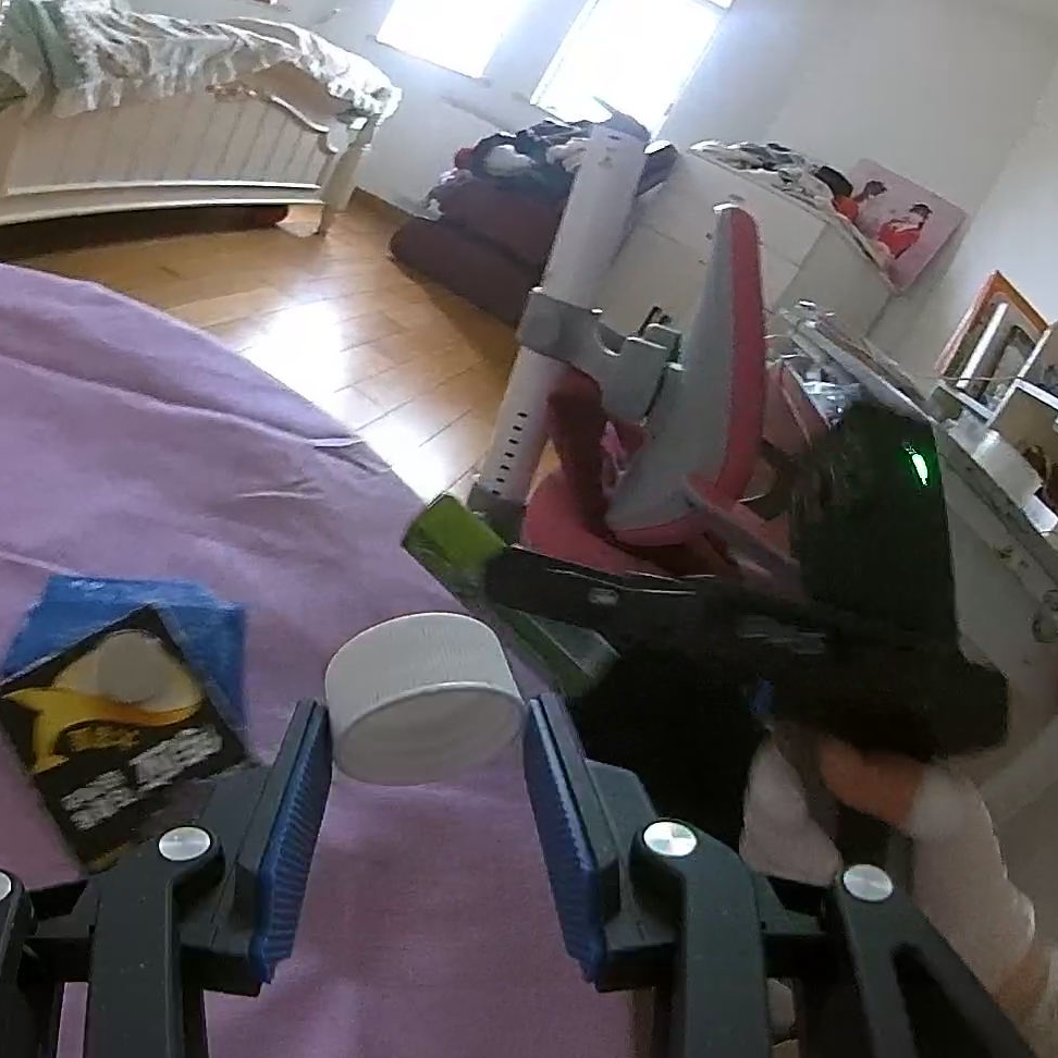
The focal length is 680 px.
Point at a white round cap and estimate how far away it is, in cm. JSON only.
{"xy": [425, 698], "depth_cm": 11.0}
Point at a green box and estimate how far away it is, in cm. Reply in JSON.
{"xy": [460, 534], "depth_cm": 17.8}
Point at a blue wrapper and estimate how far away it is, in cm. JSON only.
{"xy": [118, 605], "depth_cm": 18.4}
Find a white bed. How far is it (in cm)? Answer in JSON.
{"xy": [96, 110], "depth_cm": 122.6}
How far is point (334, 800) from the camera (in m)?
0.191
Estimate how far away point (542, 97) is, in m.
2.851
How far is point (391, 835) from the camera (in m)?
0.190
